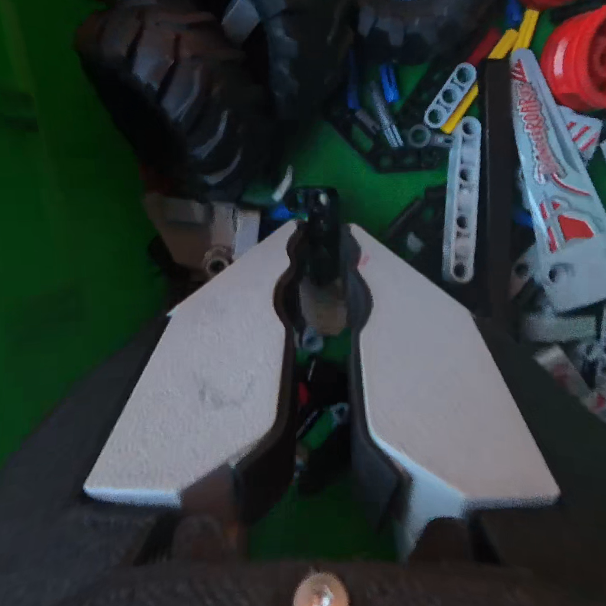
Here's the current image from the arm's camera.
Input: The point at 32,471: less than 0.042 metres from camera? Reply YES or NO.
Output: NO.
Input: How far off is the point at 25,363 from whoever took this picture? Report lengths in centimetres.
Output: Approximately 10.5 centimetres.
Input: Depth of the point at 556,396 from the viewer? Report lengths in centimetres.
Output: Approximately 7.8 centimetres.
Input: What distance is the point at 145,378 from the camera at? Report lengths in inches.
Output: Approximately 3.3 inches.
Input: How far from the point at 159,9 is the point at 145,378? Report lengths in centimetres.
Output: Approximately 8.6 centimetres.
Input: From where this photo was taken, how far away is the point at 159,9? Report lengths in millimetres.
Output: Approximately 109 millimetres.
